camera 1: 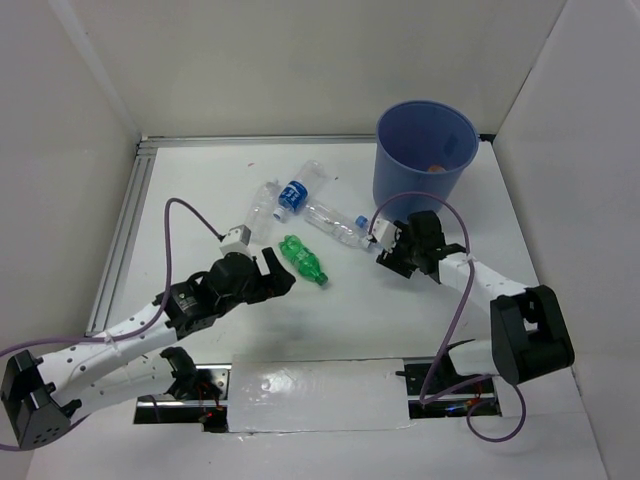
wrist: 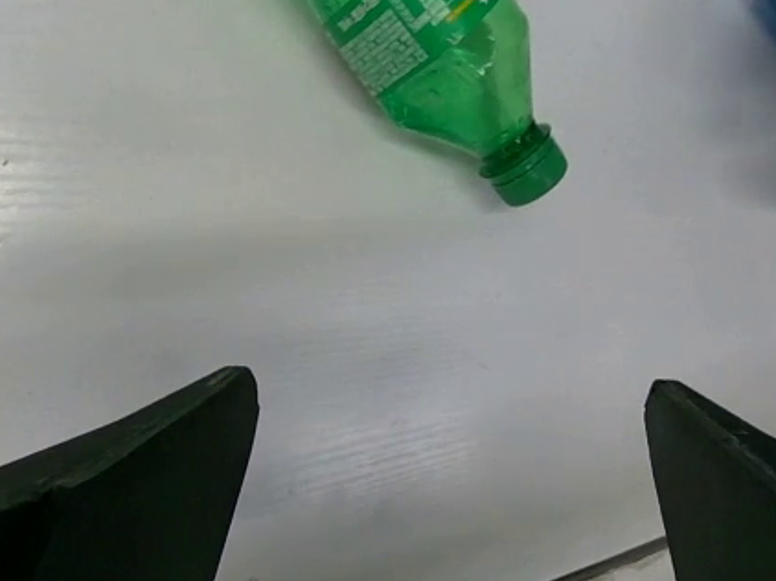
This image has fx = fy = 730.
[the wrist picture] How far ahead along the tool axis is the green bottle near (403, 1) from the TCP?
Approximately 131 mm.
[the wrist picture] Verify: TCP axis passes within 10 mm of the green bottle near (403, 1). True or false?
False
